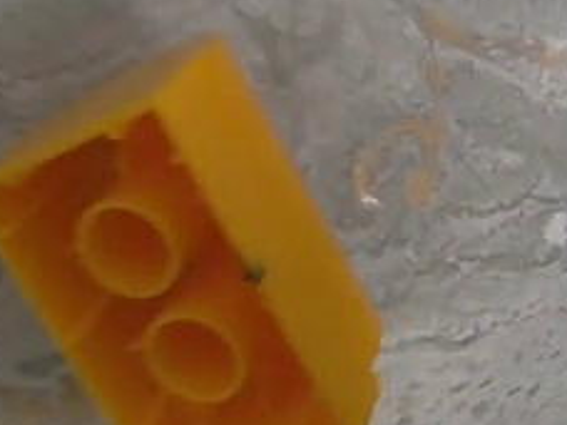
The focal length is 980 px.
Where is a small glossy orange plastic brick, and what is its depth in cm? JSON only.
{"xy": [155, 222], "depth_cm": 11.1}
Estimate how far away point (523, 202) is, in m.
0.16
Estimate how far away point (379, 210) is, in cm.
14.9
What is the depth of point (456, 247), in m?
0.15
